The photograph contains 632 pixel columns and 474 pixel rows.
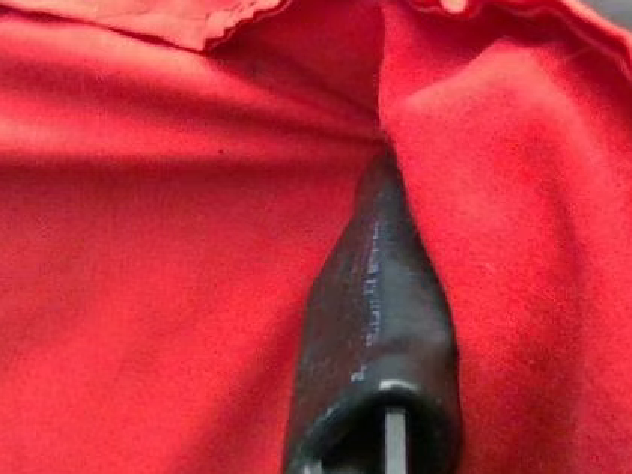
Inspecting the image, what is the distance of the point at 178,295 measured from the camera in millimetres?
107

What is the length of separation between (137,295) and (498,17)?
0.074 m

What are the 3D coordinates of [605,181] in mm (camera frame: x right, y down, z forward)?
(30, -6, 60)

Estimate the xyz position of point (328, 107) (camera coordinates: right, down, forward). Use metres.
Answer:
(0.002, -0.021, 0.097)

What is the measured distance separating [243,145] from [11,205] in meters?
0.040

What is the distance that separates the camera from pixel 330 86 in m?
0.095

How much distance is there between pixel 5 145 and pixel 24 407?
4.5 centimetres

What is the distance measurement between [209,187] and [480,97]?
0.052 meters

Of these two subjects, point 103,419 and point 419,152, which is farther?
point 103,419

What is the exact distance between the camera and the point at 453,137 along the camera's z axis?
66mm

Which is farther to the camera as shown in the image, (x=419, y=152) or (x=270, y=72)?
(x=270, y=72)

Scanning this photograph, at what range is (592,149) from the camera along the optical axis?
0.061 meters

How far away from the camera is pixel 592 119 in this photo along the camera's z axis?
0.203 ft

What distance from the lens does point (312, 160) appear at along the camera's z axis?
102mm

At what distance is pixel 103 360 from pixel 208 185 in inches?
1.38

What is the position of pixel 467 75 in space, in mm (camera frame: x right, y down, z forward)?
(18, -19, 69)

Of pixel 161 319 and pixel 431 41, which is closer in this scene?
pixel 431 41

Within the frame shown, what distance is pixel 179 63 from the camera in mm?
92

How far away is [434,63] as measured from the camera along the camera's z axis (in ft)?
0.250

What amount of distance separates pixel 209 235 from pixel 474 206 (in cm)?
5.5

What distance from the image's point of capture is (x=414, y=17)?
0.076 m
